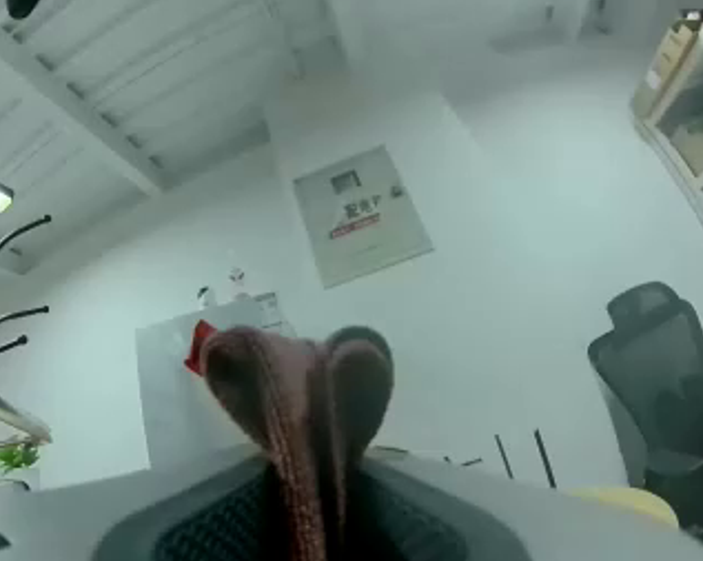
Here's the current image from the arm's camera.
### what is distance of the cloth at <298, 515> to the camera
It's about 0.3 ft away.

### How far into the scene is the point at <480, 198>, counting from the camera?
4.4 ft from the camera.

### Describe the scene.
The view tilts up at a white-walled room with a beamed white ceiling, and a soft brownish-pink item is held up close in the foreground. A grey panel with a red label is on the wall, and a dark mesh-backed office chair stands on the right. Some green leaves show at the left edge, and part of a cabinet or shelf is at the upper right.

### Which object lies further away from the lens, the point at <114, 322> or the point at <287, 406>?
The more distant is the point at <114, 322>.

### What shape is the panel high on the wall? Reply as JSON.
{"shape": "rectangular"}

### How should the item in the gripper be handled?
Keep a steady grip on it and lower it gently before letting go, as it looks soft and floppy.

